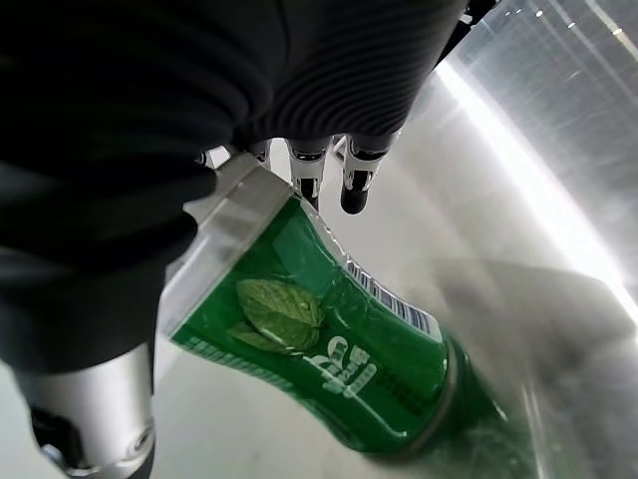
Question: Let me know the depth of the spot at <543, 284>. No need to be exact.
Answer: 15 centimeters.

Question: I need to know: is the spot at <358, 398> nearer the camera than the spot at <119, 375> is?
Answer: No.

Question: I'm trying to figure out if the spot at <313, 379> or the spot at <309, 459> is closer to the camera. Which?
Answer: The spot at <313, 379>.

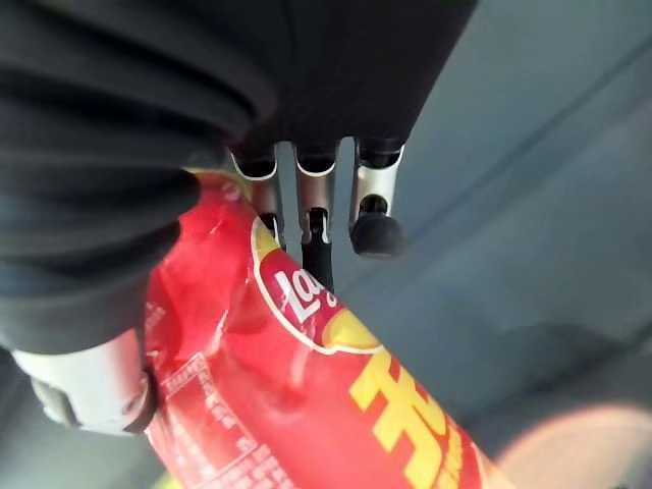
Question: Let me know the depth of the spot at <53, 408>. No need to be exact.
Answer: 7 centimeters.

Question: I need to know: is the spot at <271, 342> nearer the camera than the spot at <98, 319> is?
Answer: No.

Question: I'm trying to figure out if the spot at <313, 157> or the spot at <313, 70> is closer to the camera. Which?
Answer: The spot at <313, 70>.

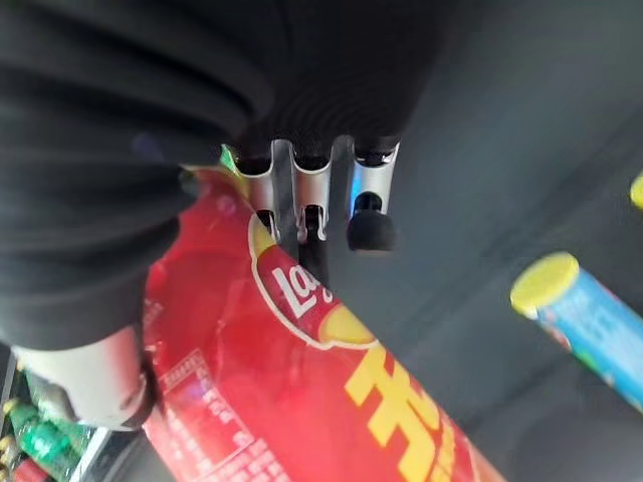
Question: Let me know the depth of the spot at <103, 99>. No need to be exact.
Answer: 5 centimeters.

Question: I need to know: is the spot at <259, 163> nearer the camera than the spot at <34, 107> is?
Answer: No.

